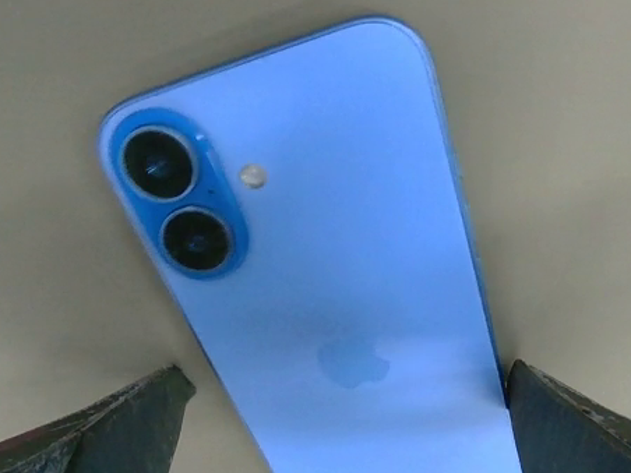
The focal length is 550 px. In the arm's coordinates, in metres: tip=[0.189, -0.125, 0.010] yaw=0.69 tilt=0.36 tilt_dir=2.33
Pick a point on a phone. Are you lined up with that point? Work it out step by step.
Phone: at (285, 177)
Where the gripper would land: (345, 376)
Offset right in the picture ≈ -0.013 m
Offset up in the picture ≈ 0.056 m
Picture right, in the arm's axes = (cos(yaw), sin(yaw)) = (cos(0.69), sin(0.69)) = (0.771, 0.637)
Picture up, in the arm's axes = (-sin(yaw), cos(yaw)) = (-0.637, 0.771)
Move = offset right × picture right + offset up × picture up = -0.013 × (0.771, 0.637) + 0.056 × (-0.637, 0.771) = (-0.046, 0.035) m
Goal = tip + move = (0.189, -0.125) + (-0.046, 0.035) = (0.143, -0.090) m
Length of the move = √((-0.046)² + 0.035²) = 0.058 m
Lined up (within 0.02 m)? 0.058 ≥ 0.02, so no
